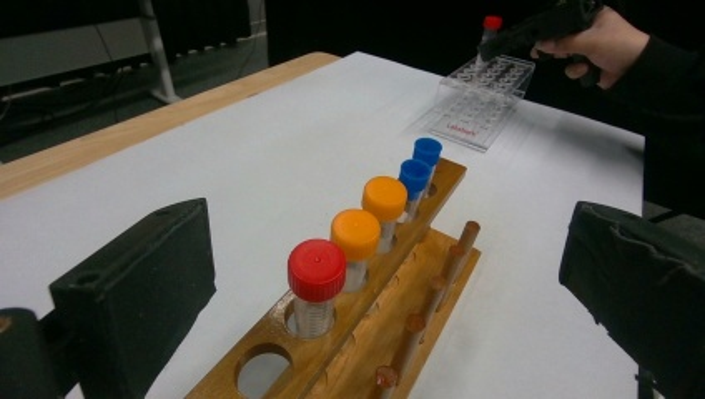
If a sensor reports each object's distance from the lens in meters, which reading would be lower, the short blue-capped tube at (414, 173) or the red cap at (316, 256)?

the red cap

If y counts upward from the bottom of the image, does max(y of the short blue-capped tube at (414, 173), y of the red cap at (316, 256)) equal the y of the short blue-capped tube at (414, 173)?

yes

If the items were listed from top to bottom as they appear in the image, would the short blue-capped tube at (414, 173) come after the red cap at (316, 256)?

no

